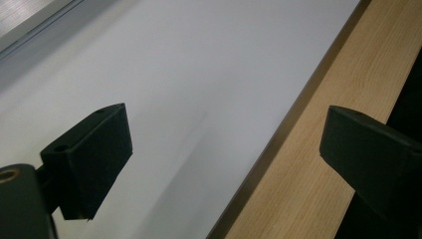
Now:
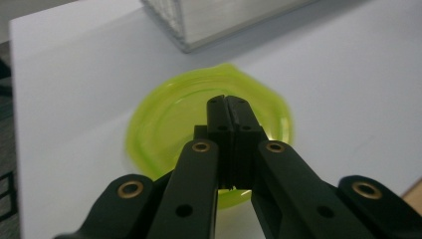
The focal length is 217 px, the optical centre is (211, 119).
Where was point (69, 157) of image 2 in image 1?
out of view
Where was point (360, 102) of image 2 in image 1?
[198, 67]
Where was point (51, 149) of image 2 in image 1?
out of view
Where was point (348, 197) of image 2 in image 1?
on the gripper
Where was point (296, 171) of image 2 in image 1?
on the gripper
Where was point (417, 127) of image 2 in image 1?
[265, 78]
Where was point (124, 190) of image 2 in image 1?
on the gripper
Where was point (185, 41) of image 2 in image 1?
out of view
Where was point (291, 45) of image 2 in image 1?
[116, 19]
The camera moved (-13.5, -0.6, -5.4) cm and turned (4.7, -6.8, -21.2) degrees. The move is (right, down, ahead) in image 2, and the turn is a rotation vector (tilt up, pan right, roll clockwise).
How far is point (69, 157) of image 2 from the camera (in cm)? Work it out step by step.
Match in image 1: out of view, so can't triangulate
Estimated depth ≈ 20.0 cm
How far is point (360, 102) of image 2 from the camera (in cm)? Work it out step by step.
Match in image 1: (198, 67)
Lens distortion: small
With the camera's turn undone = (198, 67) rotated by (-4.7, 6.8, 21.2) degrees = (239, 88)
Parallax in x = 239 − 360 = -121 px
Pixels from centre = 239 − 211 = 28 px
Depth = (focal length × move right − pixels from centre × move ahead) / parallax = (217 × (-13.5) − 28 × (-5.4)) / (-121) = (-2929.5 − (-151.2)) / (-121) = -2778.3 / (-121) = 23.0 cm
